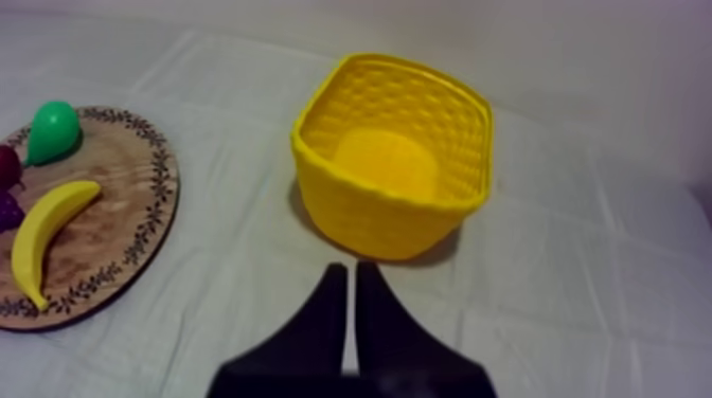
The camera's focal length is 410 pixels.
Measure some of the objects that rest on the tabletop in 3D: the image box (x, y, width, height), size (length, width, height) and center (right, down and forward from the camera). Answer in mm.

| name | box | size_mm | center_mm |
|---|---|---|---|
| yellow basket | [291, 54, 202, 205] | [222, 182, 109] | [39, -48, 430] |

